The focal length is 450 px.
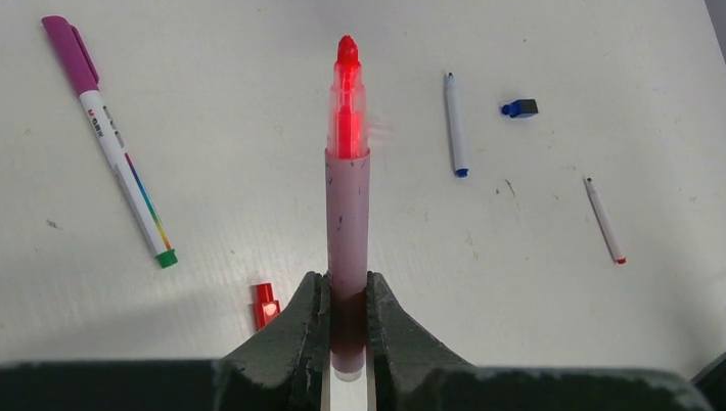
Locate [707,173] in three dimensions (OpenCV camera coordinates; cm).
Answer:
(41.8, -3.9, 54.2)

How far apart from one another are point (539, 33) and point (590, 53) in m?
0.077

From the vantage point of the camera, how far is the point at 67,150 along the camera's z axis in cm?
22.4

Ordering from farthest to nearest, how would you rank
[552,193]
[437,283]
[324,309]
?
1. [552,193]
2. [437,283]
3. [324,309]

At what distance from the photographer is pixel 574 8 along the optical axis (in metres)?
0.475

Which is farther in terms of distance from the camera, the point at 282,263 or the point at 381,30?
the point at 381,30

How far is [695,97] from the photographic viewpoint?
22.32 inches

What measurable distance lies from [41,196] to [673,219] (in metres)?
0.568

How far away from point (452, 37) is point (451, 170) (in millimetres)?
118

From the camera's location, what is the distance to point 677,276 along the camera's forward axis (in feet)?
1.533

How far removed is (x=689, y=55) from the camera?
581 mm

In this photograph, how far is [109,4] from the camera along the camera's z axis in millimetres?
250

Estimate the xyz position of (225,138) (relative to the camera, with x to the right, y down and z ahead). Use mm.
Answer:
(-82, -40, 266)

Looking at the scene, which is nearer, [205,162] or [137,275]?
[137,275]

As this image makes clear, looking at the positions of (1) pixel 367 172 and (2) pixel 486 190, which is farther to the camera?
(2) pixel 486 190

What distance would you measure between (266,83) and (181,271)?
0.129 m

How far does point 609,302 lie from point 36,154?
0.448 metres

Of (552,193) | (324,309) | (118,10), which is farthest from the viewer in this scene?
(552,193)

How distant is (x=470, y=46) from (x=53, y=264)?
341 mm

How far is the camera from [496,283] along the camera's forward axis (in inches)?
13.55

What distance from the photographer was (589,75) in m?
0.464

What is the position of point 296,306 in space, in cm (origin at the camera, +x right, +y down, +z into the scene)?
(-1.6, 2.4, 10.6)

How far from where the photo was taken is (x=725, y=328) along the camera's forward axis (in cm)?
49.3
